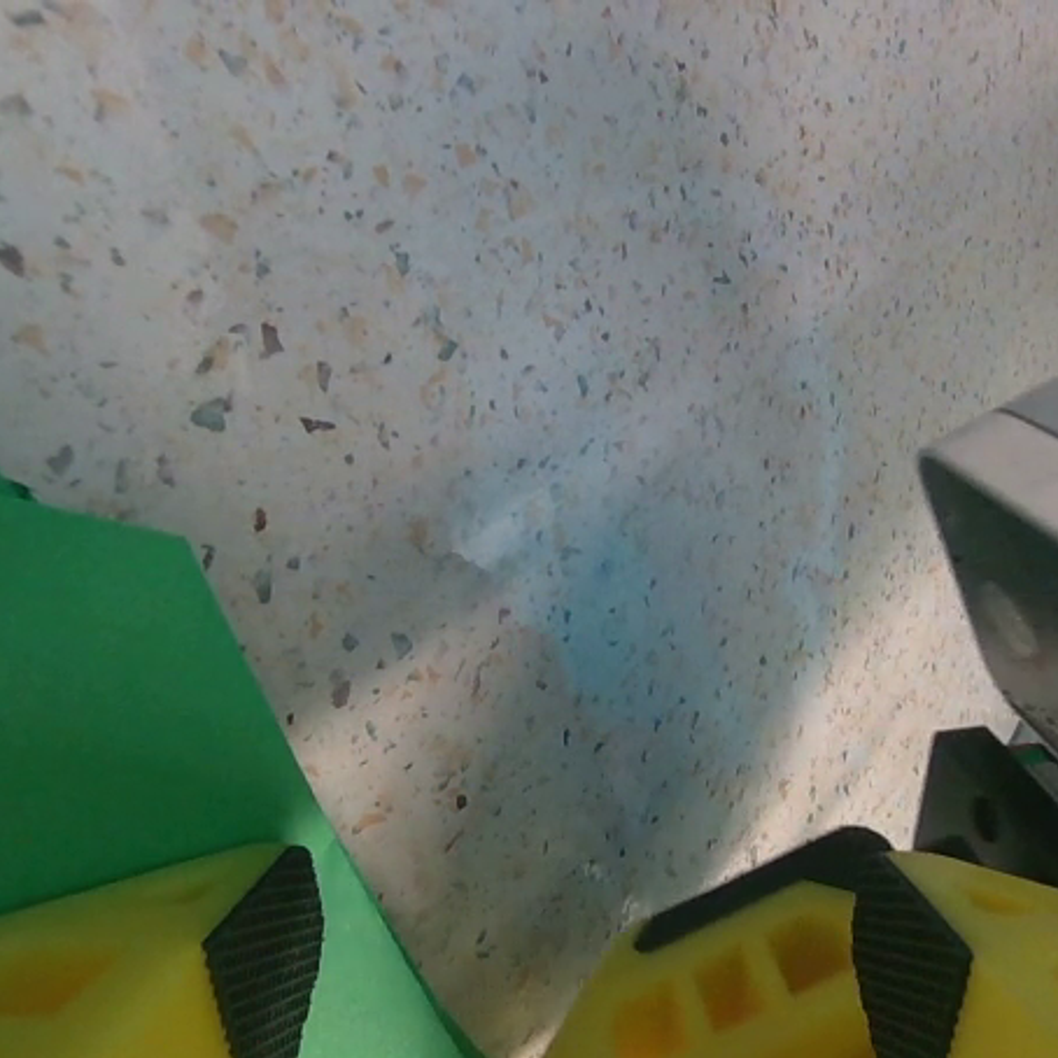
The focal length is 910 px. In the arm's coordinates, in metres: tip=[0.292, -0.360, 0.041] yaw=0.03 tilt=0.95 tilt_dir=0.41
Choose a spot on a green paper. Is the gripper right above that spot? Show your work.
Green paper: pixel (52, 728)
Where the gripper would land: (387, 810)
Offset right in the picture ≈ -0.038 m
Offset up in the picture ≈ 0.022 m
Picture right, in the arm's axes = (cos(yaw), sin(yaw)) = (cos(0.03), sin(0.03)) = (1.000, 0.030)
Picture up, in the arm's axes = (-sin(yaw), cos(yaw)) = (-0.030, 1.000)
Move = offset right × picture right + offset up × picture up = -0.038 × (1.000, 0.030) + 0.022 × (-0.030, 1.000) = (-0.039, 0.021) m
Target = tip + move = (0.292, -0.360) + (-0.039, 0.021) = (0.253, -0.339) m
Distance to move = √((-0.039)² + 0.021²) = 0.044 m
Lined up (within 0.02 m)? 0.044 ≥ 0.02, so no
